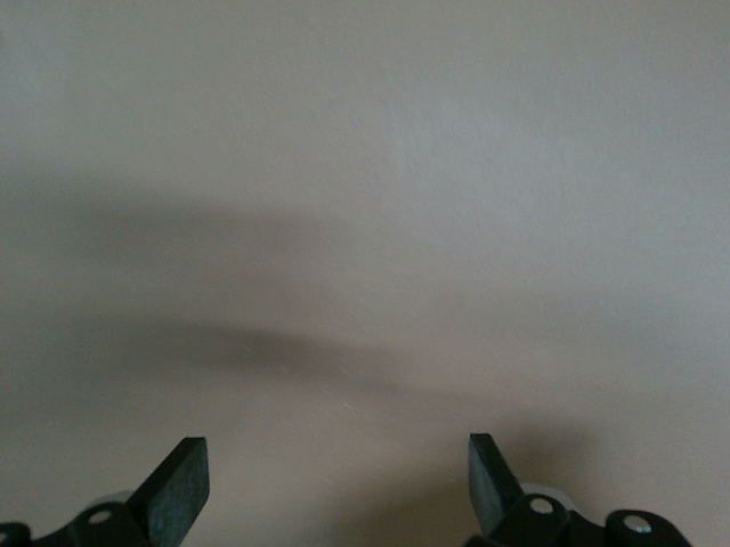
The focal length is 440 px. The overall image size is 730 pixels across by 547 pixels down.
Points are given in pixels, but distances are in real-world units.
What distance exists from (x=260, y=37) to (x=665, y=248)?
276 mm

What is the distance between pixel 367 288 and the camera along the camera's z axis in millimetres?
266

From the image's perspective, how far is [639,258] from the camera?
0.927 ft

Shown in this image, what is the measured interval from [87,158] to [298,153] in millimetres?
111

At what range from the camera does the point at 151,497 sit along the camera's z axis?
0.114 meters

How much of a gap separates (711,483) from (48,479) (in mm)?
460

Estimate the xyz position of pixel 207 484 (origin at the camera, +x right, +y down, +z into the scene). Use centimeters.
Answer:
(-5.6, 7.1, 15.1)

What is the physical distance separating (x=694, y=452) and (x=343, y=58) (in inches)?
14.32

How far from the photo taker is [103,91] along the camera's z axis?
0.740 feet

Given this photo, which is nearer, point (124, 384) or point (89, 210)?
point (89, 210)

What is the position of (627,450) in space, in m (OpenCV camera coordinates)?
(0.187, 0.124, 0.316)

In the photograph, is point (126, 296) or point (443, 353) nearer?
point (126, 296)

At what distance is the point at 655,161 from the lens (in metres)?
0.269

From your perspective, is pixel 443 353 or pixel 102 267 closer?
pixel 102 267

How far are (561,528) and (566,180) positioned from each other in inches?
8.57

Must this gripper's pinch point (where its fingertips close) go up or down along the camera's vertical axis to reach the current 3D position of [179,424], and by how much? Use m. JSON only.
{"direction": "down", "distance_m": 0.028}

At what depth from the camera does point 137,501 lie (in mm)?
114

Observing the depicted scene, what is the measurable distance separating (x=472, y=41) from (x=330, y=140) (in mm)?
96

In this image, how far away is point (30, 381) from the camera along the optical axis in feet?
0.834

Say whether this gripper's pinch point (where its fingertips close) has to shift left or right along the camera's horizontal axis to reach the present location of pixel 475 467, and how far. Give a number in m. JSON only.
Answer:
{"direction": "right", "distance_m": 0.044}

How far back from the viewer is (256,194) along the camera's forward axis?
246mm

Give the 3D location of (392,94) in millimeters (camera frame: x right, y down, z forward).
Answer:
(13, -102, 243)

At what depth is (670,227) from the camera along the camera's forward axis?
280 mm

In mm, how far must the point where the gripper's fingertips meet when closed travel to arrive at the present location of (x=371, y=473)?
148

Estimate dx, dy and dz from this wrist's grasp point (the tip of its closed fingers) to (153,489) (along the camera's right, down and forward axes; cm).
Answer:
(-4.7, -0.6, -4.8)
